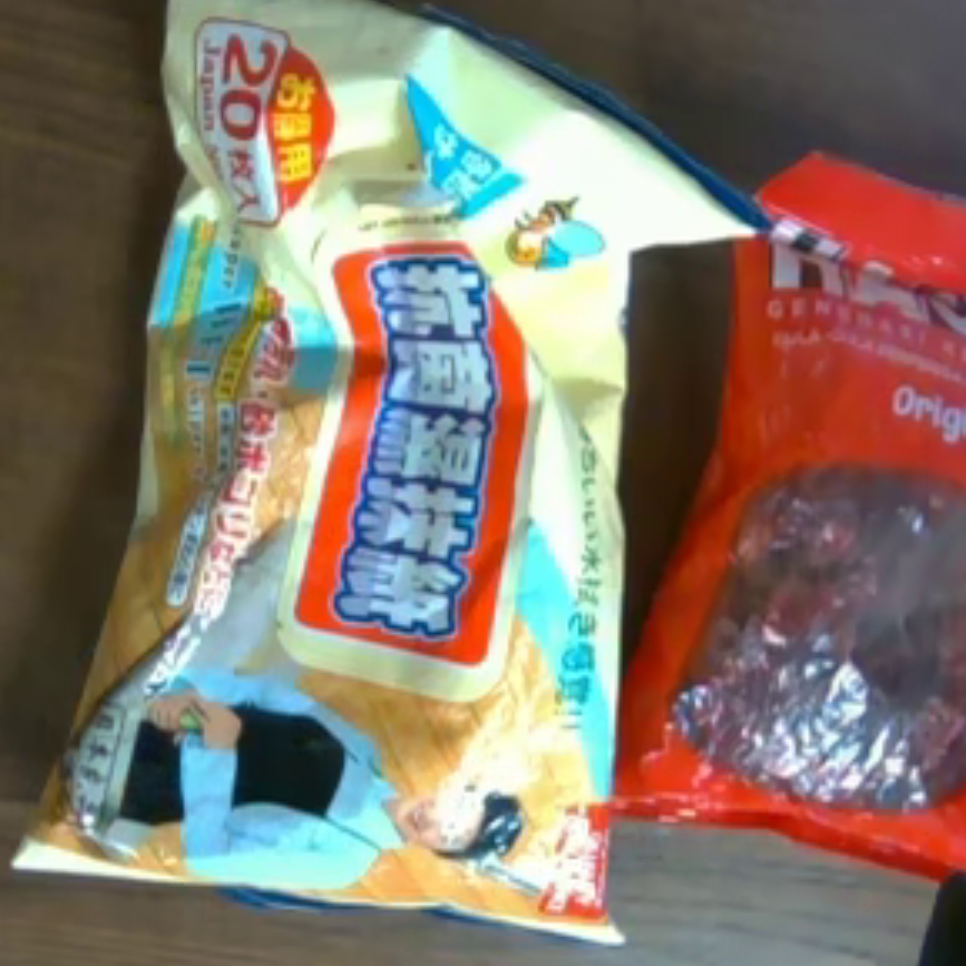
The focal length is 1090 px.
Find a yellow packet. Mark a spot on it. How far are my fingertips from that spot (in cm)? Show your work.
Where the fingertips would meet: at (385, 941), depth ≈ 9.5 cm
Yellow packet: at (345, 743), depth ≈ 22.6 cm
Ahead = object depth - fingertip depth = 22.6 - 9.5 = 13.1 cm
Right of the fingertips ≈ -1.0 cm
Down from the fingertips ≈ 0.5 cm
Distance = √(ahead² + right² + down²) = √(13.1² + (-1.0)² + 0.5²) = 13.1 cm
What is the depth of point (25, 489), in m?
0.256
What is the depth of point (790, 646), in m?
0.242
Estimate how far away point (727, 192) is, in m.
0.214
